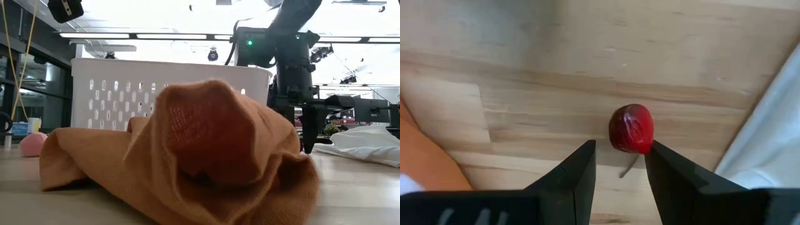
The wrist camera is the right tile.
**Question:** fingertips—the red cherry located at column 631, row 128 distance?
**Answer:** 0.02 m.

